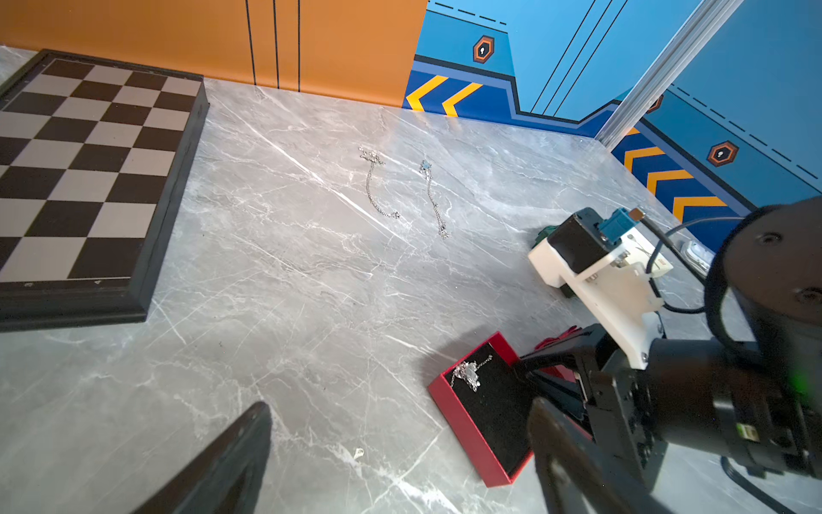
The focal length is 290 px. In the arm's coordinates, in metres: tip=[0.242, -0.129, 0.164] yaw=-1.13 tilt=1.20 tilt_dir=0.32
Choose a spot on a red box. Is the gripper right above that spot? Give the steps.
Red box: pixel (483, 459)
Going straight down, the gripper lands at: (341, 471)
Error right in the image ≈ 0.104 m
Error up in the image ≈ 0.007 m
Image right, in the arm's axes = (cos(yaw), sin(yaw)) = (cos(-1.13), sin(-1.13)) = (0.427, -0.904)
Image up, in the arm's axes = (-sin(yaw), cos(yaw)) = (0.904, 0.427)
Move = error right × image right + error up × image up = 0.104 × (0.427, -0.904) + 0.007 × (0.904, 0.427) = (0.051, -0.091) m
Target = tip + move = (0.242, -0.129) + (0.051, -0.091) = (0.293, -0.220) m
Distance to move = √(0.051² + (-0.091)²) = 0.104 m
Lined up (within 0.02 m)? 0.104 ≥ 0.02, so no
